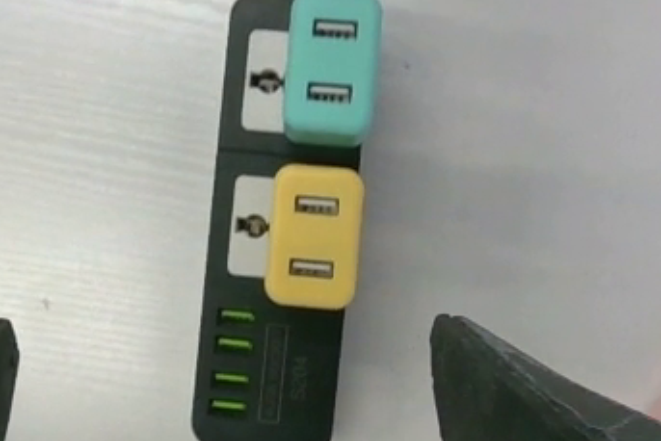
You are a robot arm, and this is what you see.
(1) depth from camera for the yellow plug
Use inches.
Solution: Approximately 9 inches.
(2) Teleop here, how wide is the yellow plug so I can set the jaws? Use inches.
Solution: roughly 1 inch
